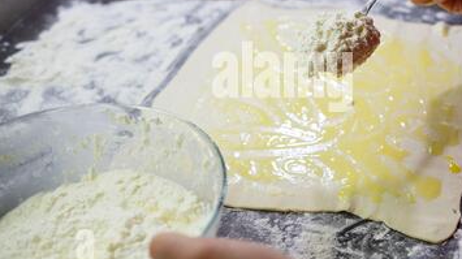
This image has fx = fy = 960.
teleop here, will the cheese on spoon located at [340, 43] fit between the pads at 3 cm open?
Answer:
No
